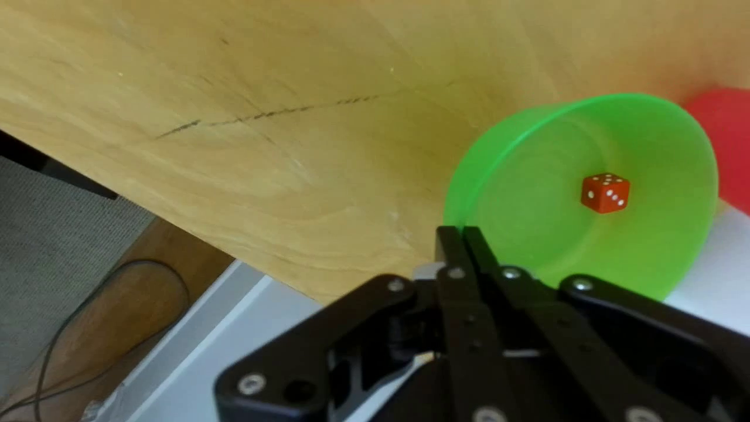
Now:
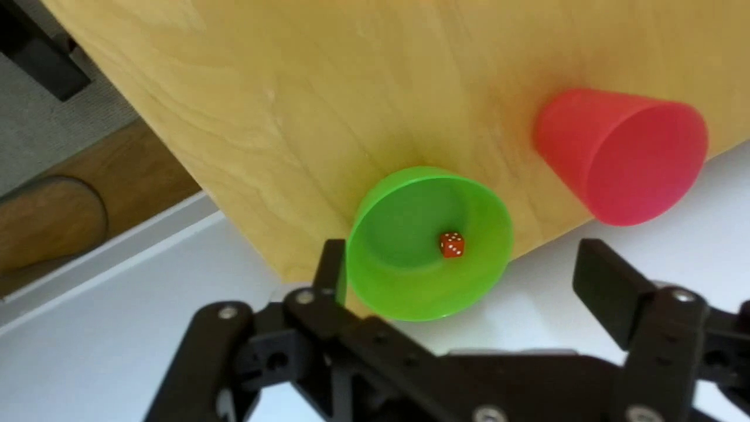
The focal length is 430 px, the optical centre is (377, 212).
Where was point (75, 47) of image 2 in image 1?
hidden
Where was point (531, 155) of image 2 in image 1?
hidden
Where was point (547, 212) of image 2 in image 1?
hidden
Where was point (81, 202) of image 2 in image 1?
[157, 279]
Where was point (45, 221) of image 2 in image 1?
[133, 306]
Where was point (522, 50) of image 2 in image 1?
[644, 73]
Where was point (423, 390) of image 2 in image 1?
on the gripper
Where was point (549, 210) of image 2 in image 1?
hidden
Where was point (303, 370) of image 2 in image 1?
on the gripper
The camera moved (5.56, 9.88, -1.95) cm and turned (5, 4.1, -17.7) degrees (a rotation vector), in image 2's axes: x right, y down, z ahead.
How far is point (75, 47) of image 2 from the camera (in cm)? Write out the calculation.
Match in image 1: hidden, so can't triangulate
Estimated depth ≈ 89.6 cm
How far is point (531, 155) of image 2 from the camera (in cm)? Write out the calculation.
Match in image 1: hidden, so can't triangulate
Estimated depth ≈ 33.1 cm
